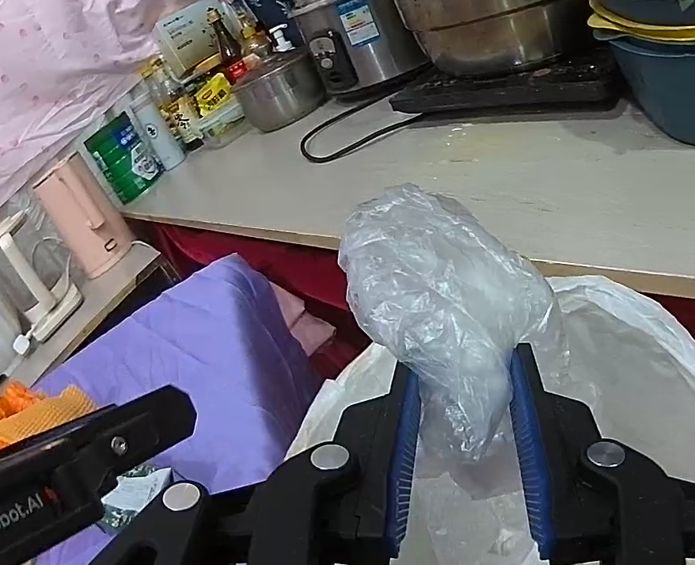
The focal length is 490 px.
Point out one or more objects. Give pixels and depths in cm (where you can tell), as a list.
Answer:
- pale wooden countertop (617, 201): 30.7 cm
- crumpled clear plastic bag (443, 296)

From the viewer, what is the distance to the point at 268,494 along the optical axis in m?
0.074

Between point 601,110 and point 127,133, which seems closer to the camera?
point 601,110

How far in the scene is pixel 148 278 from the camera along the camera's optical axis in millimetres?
864

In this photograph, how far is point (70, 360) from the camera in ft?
2.058

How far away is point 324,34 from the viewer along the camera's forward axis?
0.714 meters

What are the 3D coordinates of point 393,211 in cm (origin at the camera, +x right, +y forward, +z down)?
(1.1, 12.2, -1.8)

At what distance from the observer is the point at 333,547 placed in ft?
0.228

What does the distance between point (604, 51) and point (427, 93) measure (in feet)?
0.697

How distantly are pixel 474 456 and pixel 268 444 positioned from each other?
27.6cm

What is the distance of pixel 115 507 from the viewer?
315mm

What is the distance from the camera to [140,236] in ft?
3.381

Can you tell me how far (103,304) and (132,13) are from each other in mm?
764

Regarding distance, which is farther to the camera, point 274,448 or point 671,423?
point 274,448

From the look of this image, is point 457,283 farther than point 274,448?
No

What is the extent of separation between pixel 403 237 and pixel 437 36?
460mm

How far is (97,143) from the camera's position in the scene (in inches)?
39.03

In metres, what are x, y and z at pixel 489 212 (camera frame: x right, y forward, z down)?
(0.110, 0.370, -0.054)
